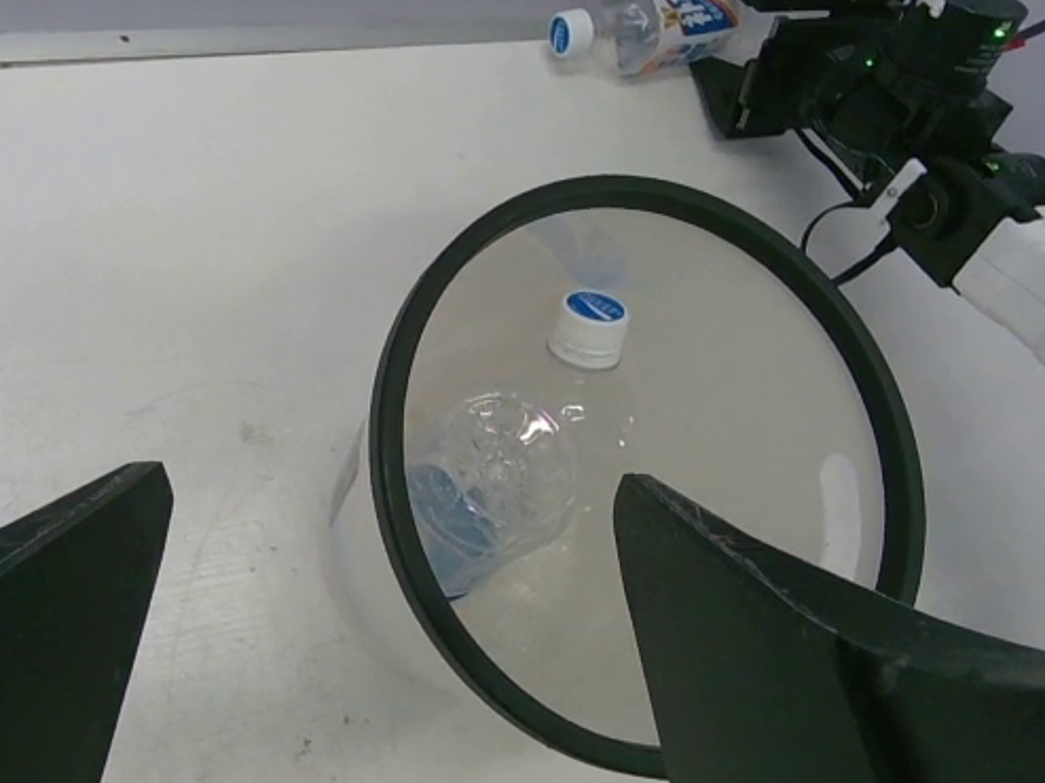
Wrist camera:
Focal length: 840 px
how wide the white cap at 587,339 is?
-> 2.9 cm
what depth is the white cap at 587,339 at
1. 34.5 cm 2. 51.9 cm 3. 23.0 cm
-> 1
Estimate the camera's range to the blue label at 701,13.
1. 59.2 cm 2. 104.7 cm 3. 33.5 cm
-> 1
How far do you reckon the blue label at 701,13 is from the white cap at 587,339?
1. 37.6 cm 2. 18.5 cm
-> 1
